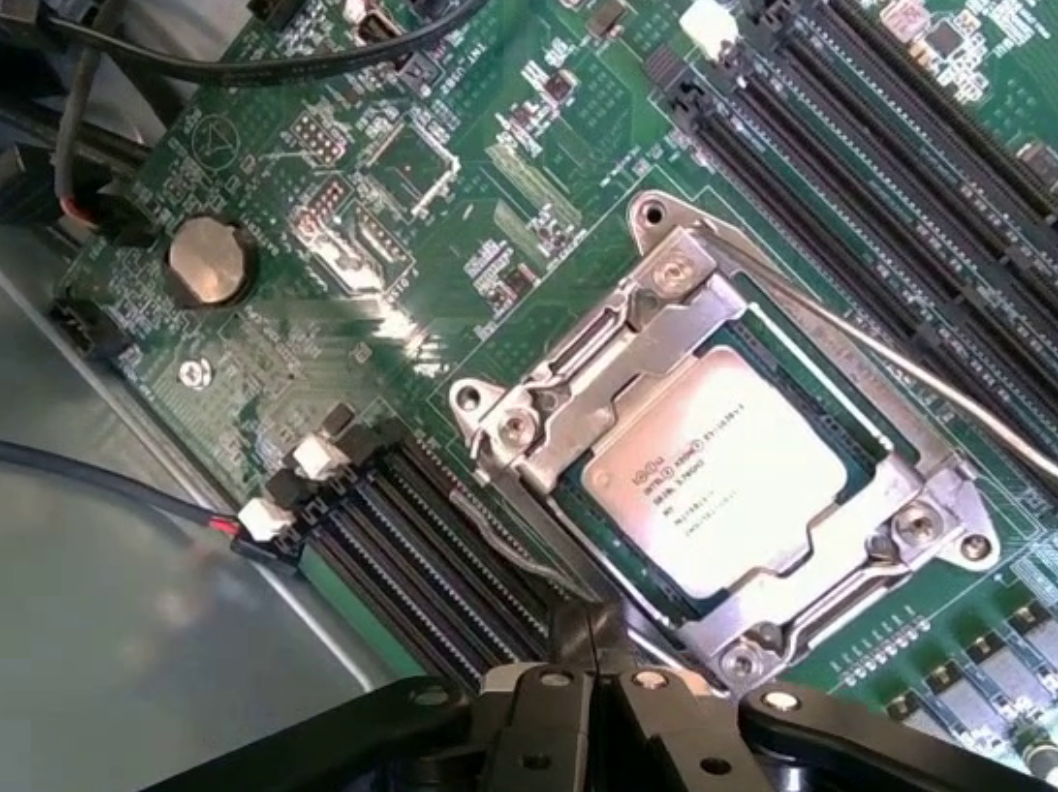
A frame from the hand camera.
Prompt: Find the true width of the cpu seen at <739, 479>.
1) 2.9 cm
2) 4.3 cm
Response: 2)

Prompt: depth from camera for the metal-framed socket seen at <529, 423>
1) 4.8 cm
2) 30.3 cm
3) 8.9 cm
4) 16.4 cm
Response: 4)

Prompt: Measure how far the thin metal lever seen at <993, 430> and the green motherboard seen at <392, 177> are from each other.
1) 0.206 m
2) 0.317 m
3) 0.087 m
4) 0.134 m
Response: 4)

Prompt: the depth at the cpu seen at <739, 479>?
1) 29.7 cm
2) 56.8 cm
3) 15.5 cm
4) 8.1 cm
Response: 3)

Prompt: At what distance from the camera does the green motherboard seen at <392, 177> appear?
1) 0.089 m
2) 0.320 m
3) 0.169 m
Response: 3)

